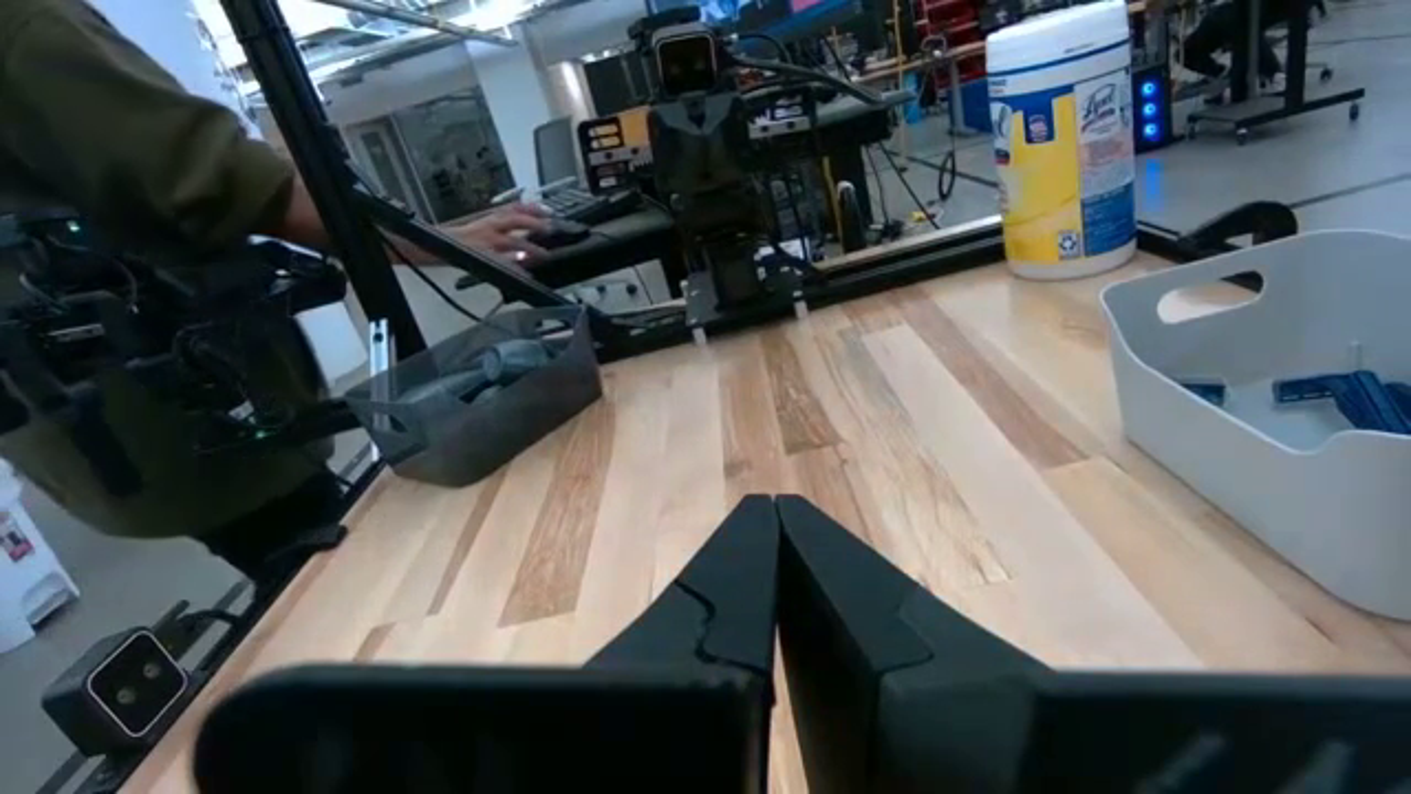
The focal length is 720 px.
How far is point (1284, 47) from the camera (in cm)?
420.1
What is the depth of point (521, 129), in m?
4.988
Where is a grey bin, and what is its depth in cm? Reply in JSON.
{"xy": [448, 440], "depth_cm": 56.7}
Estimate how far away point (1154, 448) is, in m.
0.363
